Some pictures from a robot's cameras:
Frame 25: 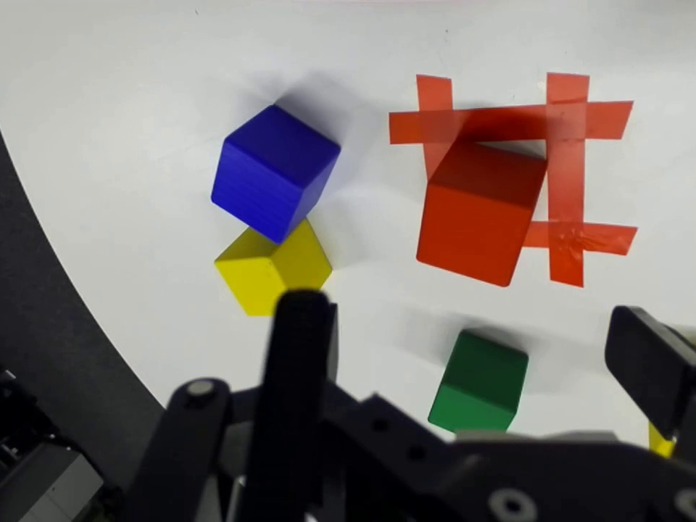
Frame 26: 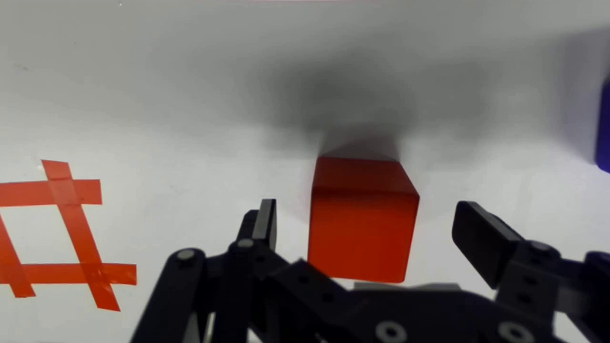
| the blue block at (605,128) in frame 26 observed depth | 17 centimeters |
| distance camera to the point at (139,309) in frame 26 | 25 centimeters |
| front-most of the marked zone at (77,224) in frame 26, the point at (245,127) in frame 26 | the point at (245,127) in frame 26 |
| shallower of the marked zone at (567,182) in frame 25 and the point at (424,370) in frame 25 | the marked zone at (567,182) in frame 25 |
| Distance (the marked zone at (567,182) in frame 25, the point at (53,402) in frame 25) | 335 centimeters |
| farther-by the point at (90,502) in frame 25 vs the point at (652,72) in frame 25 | 297 centimeters |
